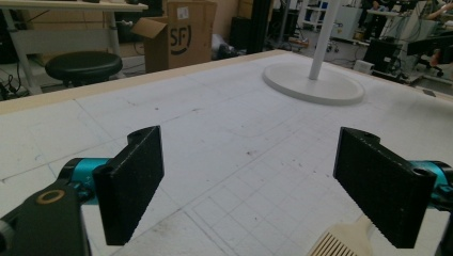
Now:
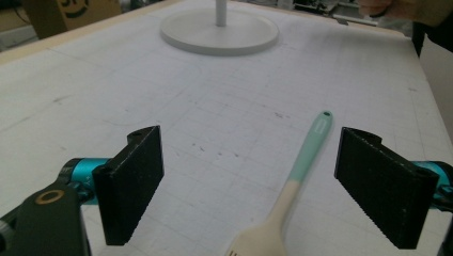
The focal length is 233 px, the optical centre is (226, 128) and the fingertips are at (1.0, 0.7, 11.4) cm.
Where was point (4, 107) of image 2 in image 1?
[164, 107]
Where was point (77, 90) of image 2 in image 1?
[206, 106]
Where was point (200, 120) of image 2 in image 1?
[298, 145]
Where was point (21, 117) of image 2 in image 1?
[174, 116]
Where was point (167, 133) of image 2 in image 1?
[273, 148]
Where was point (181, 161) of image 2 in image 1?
[284, 169]
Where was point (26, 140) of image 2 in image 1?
[179, 130]
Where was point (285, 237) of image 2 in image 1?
[371, 239]
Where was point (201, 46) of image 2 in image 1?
[297, 92]
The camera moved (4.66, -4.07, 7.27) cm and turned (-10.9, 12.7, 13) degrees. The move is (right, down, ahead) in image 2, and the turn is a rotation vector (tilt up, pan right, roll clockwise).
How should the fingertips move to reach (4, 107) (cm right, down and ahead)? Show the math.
Same point in image 1: (164, 107)
Lens distortion: small
Without the rotation = (164, 107) rotated by (10.9, -12.7, -13) degrees = (92, 80)
Disparity in x = 92 - 4 = 88 px
Pixels from centre = 92 - 226 = -134 px
Depth = (focal length × move right - pixels from centre × move ahead) / disparity = (233 × 4.66 - (-134) × 7.27) / 88 = (1085.78 - (-974.18)) / 88 = 2059.96 / 88 = 23.4 cm
Right of the camera ≈ -22.5 cm
Down from the camera ≈ -2.1 cm
From the fingertips = (right, down, depth) - fingertips = (-22.5, -2.1, 23.4) - (1.0, 0.7, 11.4) = (-23.5, -2.8, 12.0) cm
Between the fingers? no
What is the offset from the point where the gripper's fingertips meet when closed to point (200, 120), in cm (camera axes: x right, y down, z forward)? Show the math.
Same point in image 1: (298, 145)
Lens distortion: small
Without the rotation = (298, 145) rotated by (10.9, -12.7, -13) degrees = (242, 91)
Disparity in x = 242 - 200 = 42 px
Pixels from centre = 242 - 226 = 16 px
Depth = (focal length × move right - pixels from centre × move ahead) / disparity = (233 × 4.66 - 16 × 7.27) / 42 = (1085.78 - 116.32) / 42 = 969.46 / 42 = 23.1 cm
Right of the camera = (x - centre x) × depth / focal length = (200 - 226) × 23.1 / 233 = -2.6 cm
Down from the camera = (y - centre y) × depth / focal length = (120 - 128) × 23.1 / 233 = -0.8 cm
From the fingertips = (right, down, depth) - fingertips = (-2.6, -0.8, 23.1) - (1.0, 0.7, 11.4) = (-3.6, -1.5, 11.7) cm
Between the fingers? no
